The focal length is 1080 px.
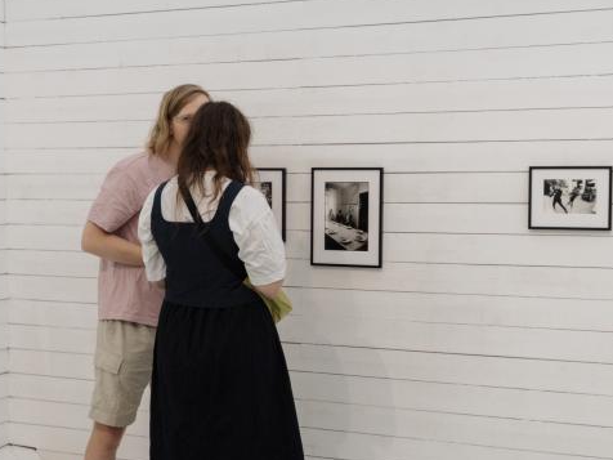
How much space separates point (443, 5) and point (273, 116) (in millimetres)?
782

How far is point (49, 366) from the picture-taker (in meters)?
4.73

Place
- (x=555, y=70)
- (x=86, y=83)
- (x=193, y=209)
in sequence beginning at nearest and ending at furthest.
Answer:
(x=193, y=209) → (x=555, y=70) → (x=86, y=83)

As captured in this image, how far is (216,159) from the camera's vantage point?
10.8 feet

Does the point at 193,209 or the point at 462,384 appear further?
the point at 462,384

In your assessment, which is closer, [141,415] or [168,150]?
[168,150]

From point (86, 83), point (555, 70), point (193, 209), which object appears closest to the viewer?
point (193, 209)

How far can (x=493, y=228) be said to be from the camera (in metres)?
4.00

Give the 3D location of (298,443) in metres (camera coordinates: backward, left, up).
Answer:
(-3.49, 0.03, -0.70)

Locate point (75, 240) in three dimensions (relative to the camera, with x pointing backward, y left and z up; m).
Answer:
(-4.65, 1.01, -0.04)

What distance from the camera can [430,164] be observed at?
4072mm

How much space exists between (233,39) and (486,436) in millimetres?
1837

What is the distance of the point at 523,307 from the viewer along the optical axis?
3976mm

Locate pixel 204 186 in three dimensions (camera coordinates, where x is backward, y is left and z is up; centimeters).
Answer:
(-330, 31, 13)

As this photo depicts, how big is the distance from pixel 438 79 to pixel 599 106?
587 mm

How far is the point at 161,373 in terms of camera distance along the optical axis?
136 inches

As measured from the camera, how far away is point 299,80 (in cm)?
424

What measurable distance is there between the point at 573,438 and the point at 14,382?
96.4 inches

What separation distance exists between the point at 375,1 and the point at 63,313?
1.90 metres

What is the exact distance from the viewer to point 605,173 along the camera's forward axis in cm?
383

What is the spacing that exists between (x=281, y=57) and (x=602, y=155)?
50.4 inches

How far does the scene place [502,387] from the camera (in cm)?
401
